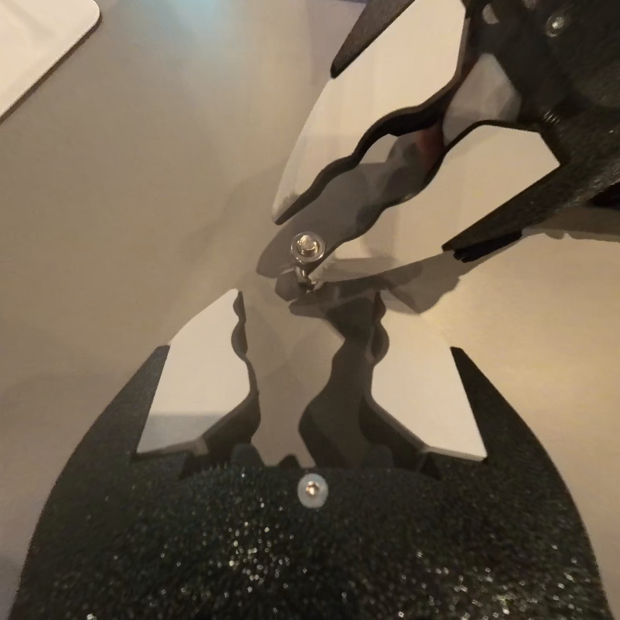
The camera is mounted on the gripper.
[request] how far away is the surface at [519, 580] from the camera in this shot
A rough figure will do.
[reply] 4cm
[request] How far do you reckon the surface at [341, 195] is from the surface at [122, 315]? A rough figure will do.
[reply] 15cm
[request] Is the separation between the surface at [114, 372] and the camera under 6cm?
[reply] no
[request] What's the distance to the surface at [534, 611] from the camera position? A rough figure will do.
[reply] 4cm
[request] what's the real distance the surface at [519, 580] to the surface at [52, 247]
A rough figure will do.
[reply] 24cm
